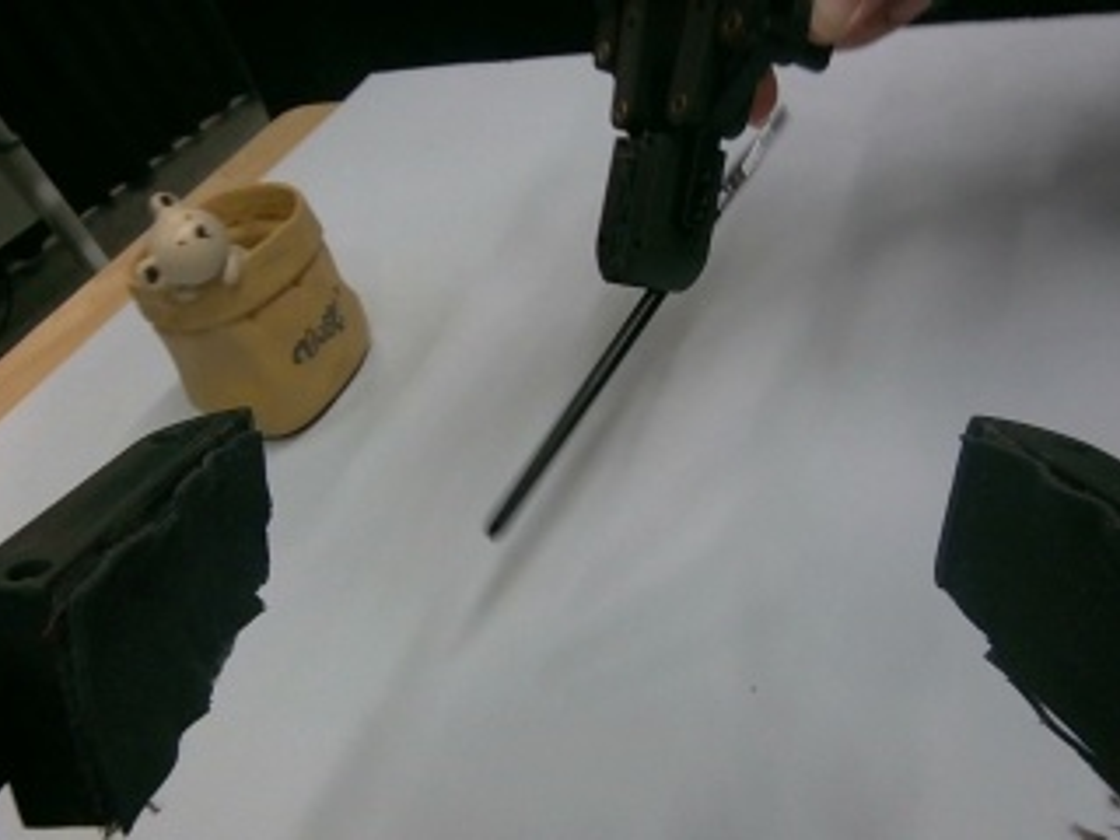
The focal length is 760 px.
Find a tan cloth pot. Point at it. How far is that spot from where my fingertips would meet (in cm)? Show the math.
Where the fingertips would meet: at (596, 471), depth ≈ 11.4 cm
Tan cloth pot: at (267, 337), depth ≈ 29.4 cm
Forward = object depth - fingertip depth = 29.4 - 11.4 = 18.0 cm
Right of the fingertips ≈ -11.2 cm
Down from the fingertips ≈ -4.0 cm
Distance = √(forward² + right² + down²) = √(18.0² + (-11.2)² + (-4.0)²) = 21.6 cm
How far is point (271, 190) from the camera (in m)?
0.321
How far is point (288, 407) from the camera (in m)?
0.310
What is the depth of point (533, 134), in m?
0.466
